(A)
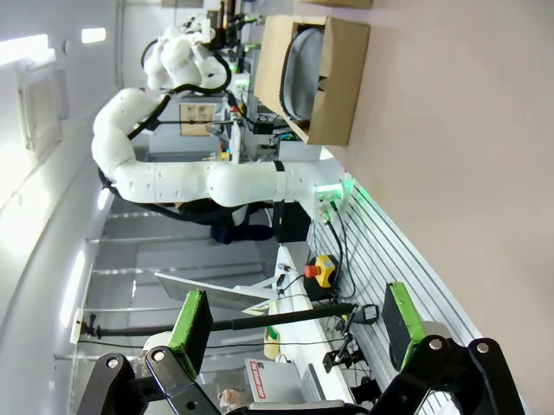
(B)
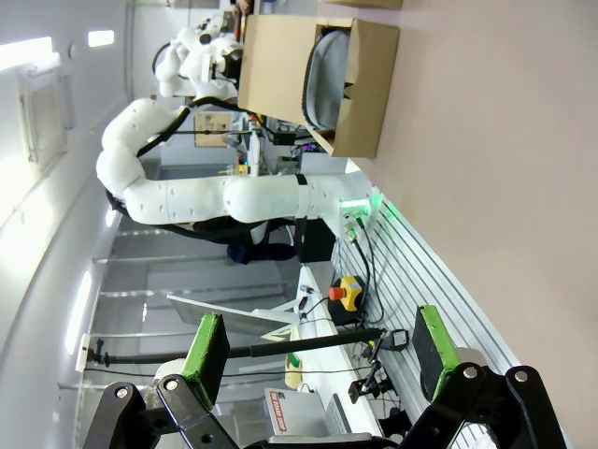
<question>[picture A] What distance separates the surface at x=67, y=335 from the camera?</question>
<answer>251.0 centimetres</answer>
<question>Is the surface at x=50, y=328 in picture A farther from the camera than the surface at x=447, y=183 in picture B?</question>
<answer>yes</answer>
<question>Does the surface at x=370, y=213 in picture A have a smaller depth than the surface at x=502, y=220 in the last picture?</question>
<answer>no</answer>
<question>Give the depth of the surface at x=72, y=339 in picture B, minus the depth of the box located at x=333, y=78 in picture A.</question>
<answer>212.6 centimetres</answer>
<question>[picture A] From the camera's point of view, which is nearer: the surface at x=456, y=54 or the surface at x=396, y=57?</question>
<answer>the surface at x=456, y=54</answer>
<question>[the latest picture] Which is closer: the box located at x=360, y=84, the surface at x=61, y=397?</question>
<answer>the box located at x=360, y=84</answer>
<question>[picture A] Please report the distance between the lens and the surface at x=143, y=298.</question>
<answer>345.2 centimetres</answer>
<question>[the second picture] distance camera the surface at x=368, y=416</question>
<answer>74.2 centimetres</answer>
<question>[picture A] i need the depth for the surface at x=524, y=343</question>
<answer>23.6 centimetres</answer>
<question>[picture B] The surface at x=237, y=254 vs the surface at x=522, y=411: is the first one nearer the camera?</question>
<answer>no</answer>
